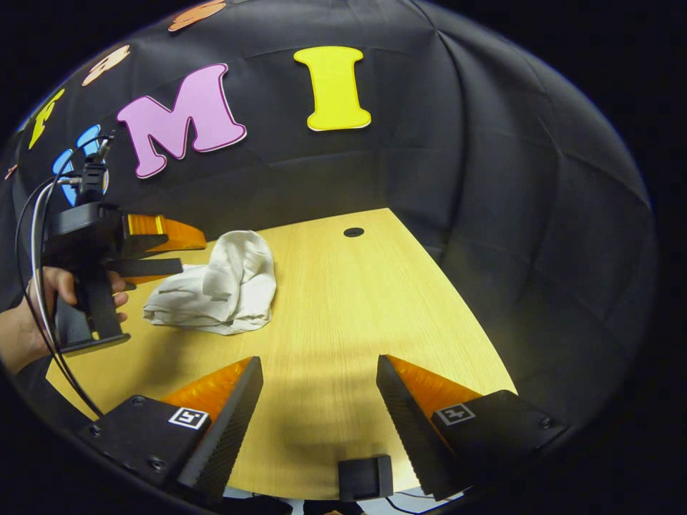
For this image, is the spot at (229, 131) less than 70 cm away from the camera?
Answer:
yes
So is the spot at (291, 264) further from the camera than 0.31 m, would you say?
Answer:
yes
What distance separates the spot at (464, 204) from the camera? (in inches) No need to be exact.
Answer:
About 24 in.
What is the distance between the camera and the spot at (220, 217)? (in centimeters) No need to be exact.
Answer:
The depth is 62 cm.
